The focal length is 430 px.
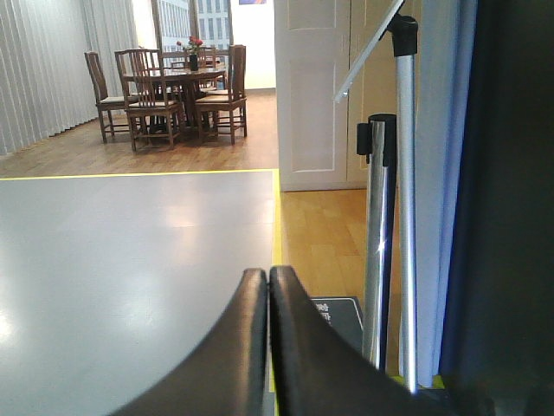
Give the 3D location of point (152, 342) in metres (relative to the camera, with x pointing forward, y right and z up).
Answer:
(1.569, -0.412, -0.546)

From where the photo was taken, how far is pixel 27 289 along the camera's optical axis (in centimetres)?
195.9

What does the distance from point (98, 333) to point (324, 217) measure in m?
1.351

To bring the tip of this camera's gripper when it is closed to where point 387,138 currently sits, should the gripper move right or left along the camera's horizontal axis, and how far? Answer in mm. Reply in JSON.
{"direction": "right", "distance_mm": 240}

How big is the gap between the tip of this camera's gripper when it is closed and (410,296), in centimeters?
63.7

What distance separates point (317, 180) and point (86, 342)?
1694 mm

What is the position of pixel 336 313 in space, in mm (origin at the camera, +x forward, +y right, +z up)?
(1694, 275, -477)

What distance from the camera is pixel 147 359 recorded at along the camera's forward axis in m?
1.493

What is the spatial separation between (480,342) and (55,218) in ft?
8.324

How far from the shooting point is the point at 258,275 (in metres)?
0.113

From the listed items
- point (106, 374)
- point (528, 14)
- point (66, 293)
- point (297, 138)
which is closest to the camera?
point (528, 14)

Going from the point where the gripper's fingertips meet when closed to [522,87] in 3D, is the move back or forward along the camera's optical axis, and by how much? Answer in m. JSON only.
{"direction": "forward", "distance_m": 0.658}

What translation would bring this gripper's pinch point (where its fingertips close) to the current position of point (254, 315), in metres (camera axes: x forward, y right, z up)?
(-0.031, -0.003, 0.004)

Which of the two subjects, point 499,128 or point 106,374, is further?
point 106,374

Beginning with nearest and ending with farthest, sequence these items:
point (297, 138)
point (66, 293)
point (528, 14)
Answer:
point (528, 14)
point (66, 293)
point (297, 138)

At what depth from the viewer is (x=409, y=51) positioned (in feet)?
1.798

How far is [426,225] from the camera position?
3.690ft

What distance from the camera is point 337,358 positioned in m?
0.074

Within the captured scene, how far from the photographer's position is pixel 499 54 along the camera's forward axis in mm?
829

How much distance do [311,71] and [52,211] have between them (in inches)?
75.37

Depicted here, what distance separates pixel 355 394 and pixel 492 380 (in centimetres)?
110.9

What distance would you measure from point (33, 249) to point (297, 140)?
1642 millimetres

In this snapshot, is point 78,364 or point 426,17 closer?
point 426,17

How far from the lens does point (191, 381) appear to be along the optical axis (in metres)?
0.067

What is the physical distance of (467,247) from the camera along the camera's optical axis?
1026 mm

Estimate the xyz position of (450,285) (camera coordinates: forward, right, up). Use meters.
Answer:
(1.143, 0.488, -0.247)

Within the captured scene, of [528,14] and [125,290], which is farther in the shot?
[125,290]
